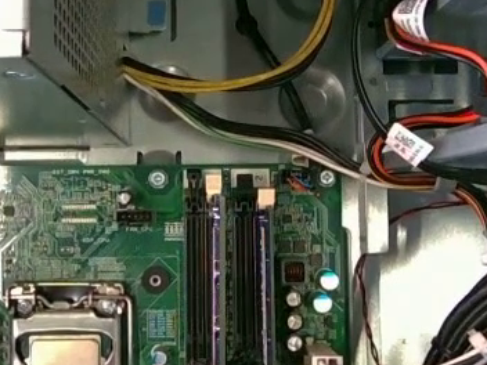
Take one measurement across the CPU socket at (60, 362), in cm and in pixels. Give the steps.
Actual size: about 4.9 cm
Opposite edges: (11, 362), (129, 362)
Size in the image = 129 - 11 = 118 px
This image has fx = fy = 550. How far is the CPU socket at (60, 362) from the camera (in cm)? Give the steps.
Depth = focal length * actual size / size in the image = 550 * 4.9 / 118 = 22.8 cm
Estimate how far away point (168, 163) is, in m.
0.25
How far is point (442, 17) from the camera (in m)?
0.19
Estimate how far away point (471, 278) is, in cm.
24.7
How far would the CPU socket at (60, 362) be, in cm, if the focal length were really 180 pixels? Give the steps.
Depth = focal length * actual size / size in the image = 180 * 4.9 / 118 = 7.5 cm
